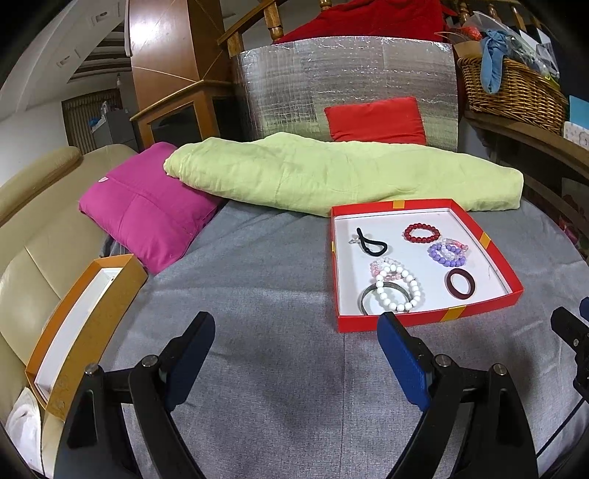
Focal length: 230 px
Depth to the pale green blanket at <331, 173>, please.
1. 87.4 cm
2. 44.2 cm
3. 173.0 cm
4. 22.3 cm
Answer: 2
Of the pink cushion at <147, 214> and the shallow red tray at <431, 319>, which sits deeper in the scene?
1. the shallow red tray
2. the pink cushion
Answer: 2
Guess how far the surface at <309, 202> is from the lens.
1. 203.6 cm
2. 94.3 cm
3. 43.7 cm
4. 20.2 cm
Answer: 3
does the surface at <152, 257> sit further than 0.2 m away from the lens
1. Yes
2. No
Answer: 1
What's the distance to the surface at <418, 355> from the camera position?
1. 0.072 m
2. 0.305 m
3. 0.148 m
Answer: 1
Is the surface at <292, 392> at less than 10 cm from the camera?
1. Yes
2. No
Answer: 2
